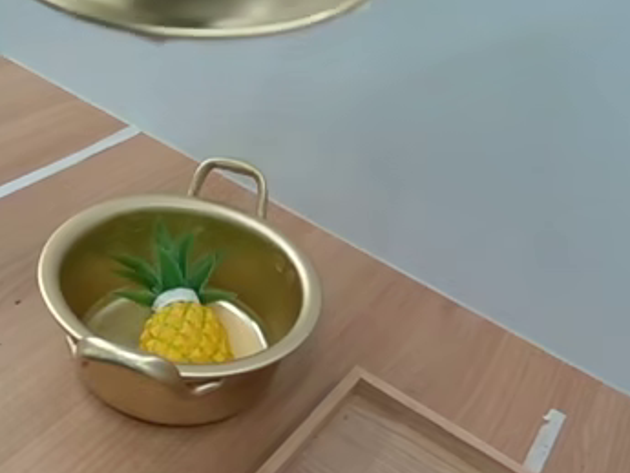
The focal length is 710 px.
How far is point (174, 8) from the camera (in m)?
0.26
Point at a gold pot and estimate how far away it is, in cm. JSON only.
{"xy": [271, 316], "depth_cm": 47.7}
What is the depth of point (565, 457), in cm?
47.6
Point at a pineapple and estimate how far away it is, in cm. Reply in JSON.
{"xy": [183, 331], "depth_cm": 40.5}
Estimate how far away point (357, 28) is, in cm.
49.7
